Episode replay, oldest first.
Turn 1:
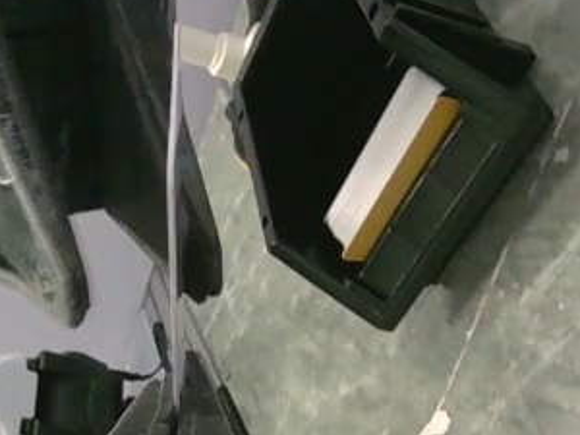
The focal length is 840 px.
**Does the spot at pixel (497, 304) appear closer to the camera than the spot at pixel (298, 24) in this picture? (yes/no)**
Yes.

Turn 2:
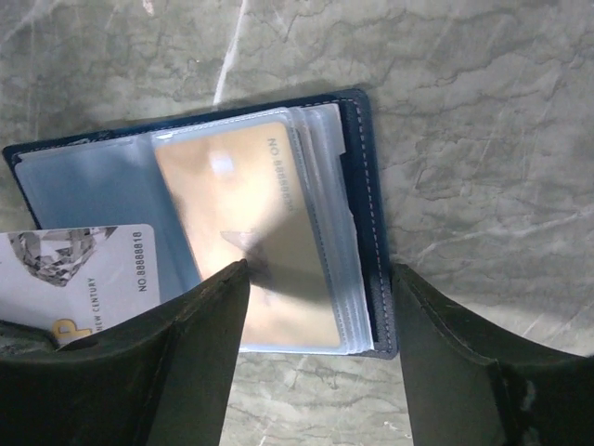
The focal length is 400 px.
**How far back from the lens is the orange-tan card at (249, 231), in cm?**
15.0 cm.

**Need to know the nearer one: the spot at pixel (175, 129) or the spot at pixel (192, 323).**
The spot at pixel (192, 323).

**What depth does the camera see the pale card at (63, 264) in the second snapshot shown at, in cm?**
14.5 cm.

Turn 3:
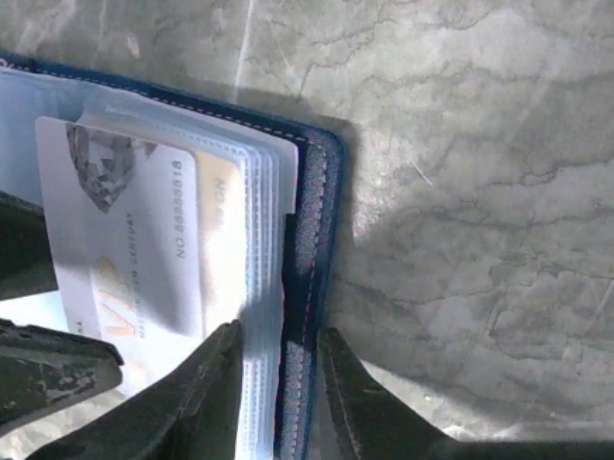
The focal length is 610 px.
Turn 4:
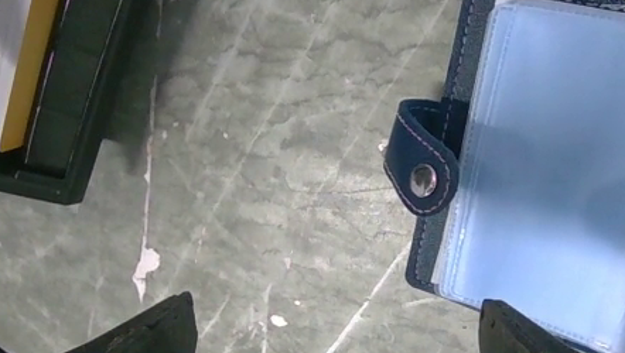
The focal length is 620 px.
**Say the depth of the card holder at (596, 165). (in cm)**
16.7 cm.

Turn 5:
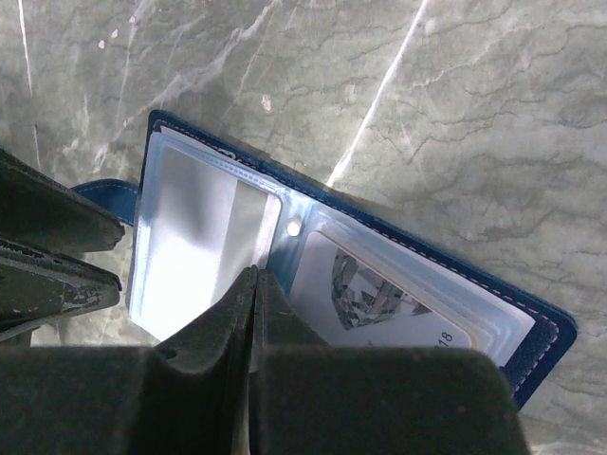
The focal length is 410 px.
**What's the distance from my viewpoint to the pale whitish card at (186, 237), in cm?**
16.3 cm.

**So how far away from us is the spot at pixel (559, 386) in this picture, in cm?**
11.2 cm.

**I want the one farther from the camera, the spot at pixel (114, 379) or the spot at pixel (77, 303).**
The spot at pixel (77, 303).

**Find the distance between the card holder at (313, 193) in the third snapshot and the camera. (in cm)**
13.8 cm.

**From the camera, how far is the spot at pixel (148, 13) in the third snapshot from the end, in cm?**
15.2 cm.

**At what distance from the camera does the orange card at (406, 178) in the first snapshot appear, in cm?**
34.9 cm.

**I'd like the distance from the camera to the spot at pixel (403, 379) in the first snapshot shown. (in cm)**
41.1 cm.

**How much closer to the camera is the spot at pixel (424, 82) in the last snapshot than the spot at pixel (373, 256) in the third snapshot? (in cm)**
2.8 cm.

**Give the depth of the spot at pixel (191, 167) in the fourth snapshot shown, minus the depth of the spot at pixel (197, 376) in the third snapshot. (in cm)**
17.2 cm.

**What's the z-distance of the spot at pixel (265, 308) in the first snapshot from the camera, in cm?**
59.5 cm.

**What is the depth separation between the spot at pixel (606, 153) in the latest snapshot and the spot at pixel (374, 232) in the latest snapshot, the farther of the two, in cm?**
3.0 cm.

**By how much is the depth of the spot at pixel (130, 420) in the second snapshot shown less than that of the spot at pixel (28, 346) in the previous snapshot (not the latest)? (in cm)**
32.9 cm.

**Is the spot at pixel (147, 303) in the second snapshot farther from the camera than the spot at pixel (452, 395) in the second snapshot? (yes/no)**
Yes.

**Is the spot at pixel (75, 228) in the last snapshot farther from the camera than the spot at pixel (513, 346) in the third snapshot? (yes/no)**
Yes.

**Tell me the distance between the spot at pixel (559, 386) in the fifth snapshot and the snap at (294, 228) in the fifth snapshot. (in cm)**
8.5 cm.

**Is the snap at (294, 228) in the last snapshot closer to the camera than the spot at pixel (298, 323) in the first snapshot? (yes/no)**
Yes.

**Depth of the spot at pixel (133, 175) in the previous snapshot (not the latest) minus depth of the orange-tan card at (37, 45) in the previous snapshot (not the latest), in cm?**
6.0 cm.

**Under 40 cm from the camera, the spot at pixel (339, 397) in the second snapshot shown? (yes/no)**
Yes.

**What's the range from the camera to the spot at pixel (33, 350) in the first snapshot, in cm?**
87.5 cm.

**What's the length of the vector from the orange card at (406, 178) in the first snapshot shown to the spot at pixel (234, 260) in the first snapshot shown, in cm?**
34.3 cm.

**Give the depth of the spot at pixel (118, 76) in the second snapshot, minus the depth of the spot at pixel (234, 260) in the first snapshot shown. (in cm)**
-51.6 cm.

